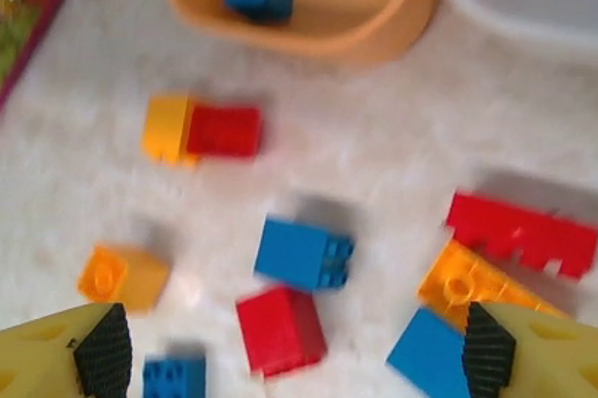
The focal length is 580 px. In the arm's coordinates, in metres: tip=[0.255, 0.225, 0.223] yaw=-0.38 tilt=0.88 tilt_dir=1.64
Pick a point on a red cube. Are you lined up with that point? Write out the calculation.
Red cube: pixel (282, 332)
Going straight down, the gripper lands at: (507, 312)
Offset right in the picture ~ -0.106 m
Offset up in the picture ~ -0.010 m
Picture right, in the arm's axes = (cos(yaw), sin(yaw)) = (cos(-0.38), sin(-0.38)) = (0.929, -0.371)
Picture up, in the arm's axes = (-sin(yaw), cos(yaw)) = (0.371, 0.929)
Move = offset right * picture right + offset up * picture up = -0.106 * (0.929, -0.371) + (-0.010) * (0.371, 0.929) = (-0.102, 0.030) m
New position = tip + move = (0.255, 0.225) + (-0.102, 0.030) = (0.153, 0.255) m
Length of the move = sqrt((-0.102)**2 + 0.030**2) = 0.106 m
Lined up (within 0.02 m)? 0.106 >= 0.02, so no
